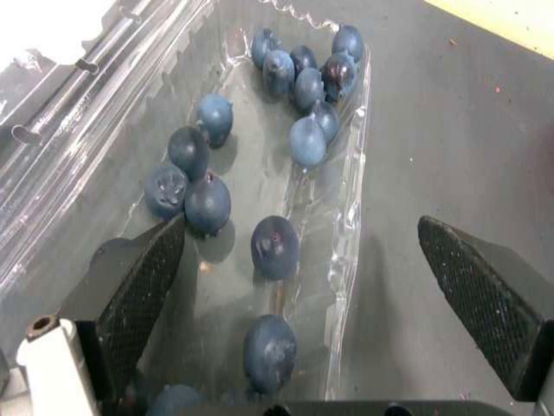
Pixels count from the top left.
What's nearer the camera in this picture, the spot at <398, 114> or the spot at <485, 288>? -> the spot at <485, 288>
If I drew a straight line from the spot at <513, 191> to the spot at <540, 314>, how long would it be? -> about 0.145 meters
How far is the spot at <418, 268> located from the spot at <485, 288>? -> about 0.059 meters
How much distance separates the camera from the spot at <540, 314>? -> about 0.068 meters
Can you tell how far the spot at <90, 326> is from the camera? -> about 0.067 meters
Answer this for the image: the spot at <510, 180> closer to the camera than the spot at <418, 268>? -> no
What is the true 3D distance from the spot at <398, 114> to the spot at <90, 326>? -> about 0.194 meters
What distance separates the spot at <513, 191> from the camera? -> about 0.180 meters
